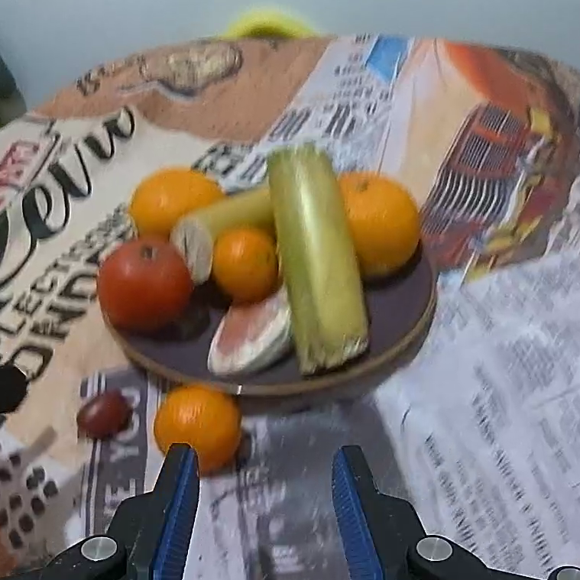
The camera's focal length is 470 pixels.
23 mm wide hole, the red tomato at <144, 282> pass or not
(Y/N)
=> N.
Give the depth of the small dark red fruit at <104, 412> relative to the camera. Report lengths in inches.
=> 8.7 in.
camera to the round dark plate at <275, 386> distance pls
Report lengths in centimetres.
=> 20.6 cm.
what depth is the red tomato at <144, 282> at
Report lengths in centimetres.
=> 22.1 cm.
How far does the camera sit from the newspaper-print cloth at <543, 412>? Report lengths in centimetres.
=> 19.7 cm.
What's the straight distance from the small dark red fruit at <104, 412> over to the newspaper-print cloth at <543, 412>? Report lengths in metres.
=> 0.214 m.
